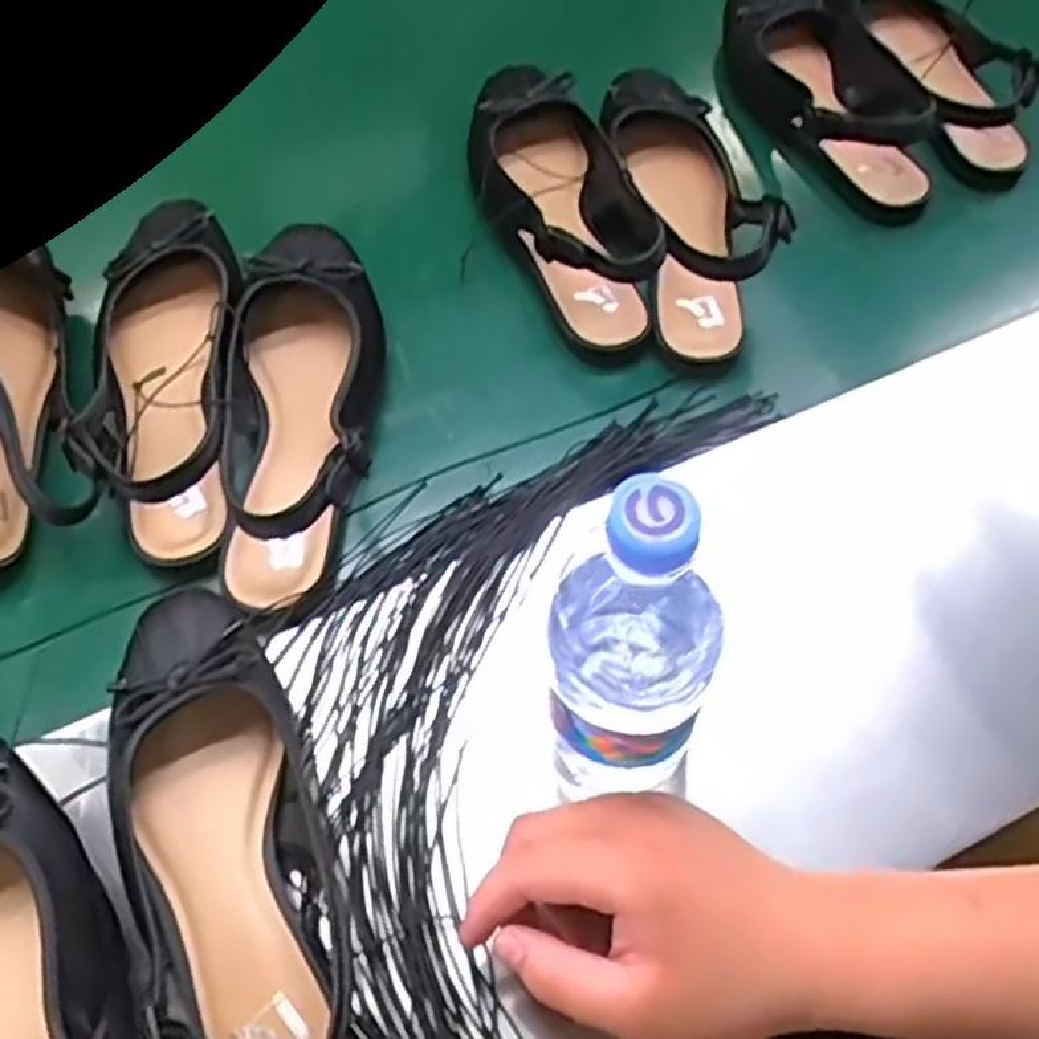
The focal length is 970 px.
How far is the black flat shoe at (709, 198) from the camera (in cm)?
65.3
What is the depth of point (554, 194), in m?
0.64
